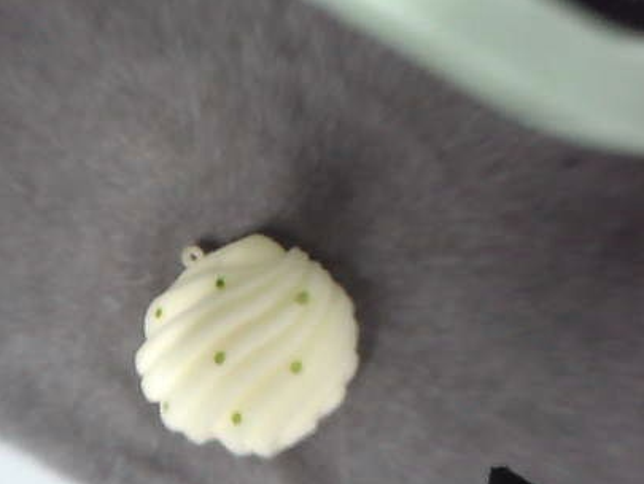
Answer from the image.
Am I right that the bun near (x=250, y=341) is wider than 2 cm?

yes

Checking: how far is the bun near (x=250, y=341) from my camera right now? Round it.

~7 in

